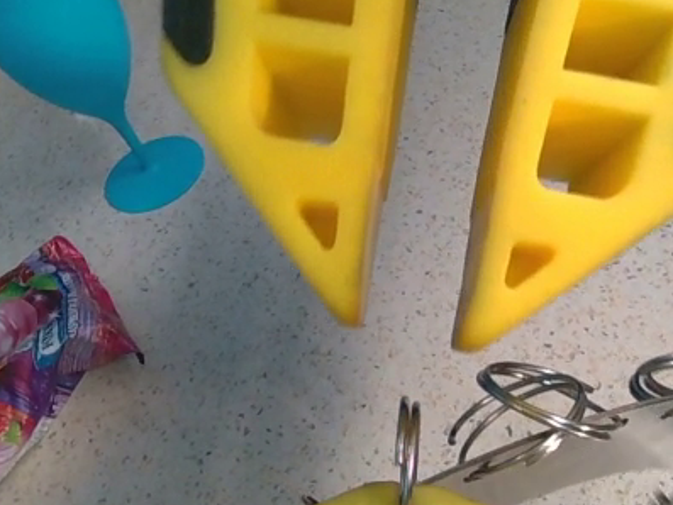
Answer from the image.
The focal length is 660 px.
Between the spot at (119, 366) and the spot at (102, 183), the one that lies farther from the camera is the spot at (102, 183).
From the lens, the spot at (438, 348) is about 33.1 centimetres away.
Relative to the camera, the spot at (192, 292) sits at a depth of 40.3 centimetres.
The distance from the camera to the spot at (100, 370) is 38.4 centimetres.
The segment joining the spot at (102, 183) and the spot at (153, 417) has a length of 21.0 centimetres.
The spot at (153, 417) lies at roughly 35.4 centimetres from the camera.
